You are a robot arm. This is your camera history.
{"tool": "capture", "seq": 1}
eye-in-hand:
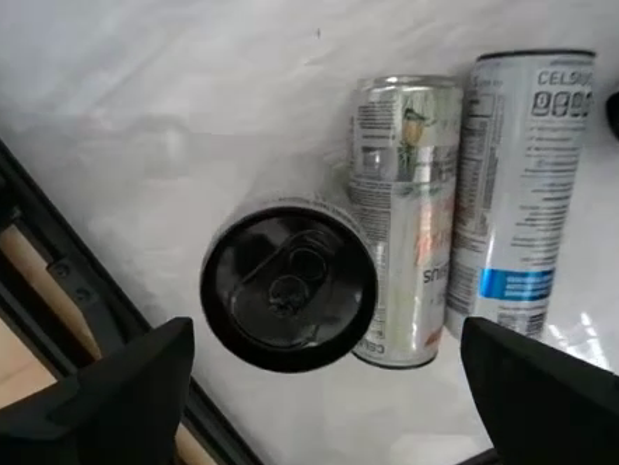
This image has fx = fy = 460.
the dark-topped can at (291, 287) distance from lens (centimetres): 13.6
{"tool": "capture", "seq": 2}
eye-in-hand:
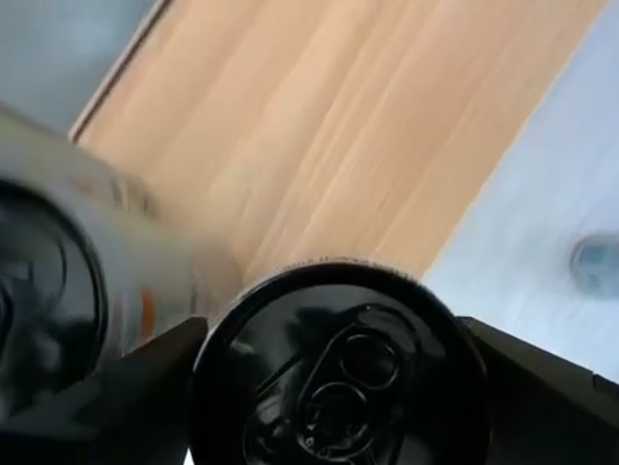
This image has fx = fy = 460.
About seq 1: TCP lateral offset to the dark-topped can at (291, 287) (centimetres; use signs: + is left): 0.8
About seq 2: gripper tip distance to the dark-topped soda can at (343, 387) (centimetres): 2.2
